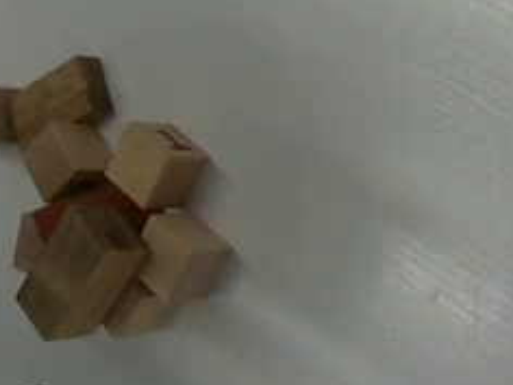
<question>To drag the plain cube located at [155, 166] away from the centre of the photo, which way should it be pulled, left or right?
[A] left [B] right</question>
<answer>A</answer>
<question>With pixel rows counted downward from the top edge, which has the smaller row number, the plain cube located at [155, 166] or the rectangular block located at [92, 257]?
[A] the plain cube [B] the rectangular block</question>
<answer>A</answer>
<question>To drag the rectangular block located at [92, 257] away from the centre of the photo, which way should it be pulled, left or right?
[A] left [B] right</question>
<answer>A</answer>
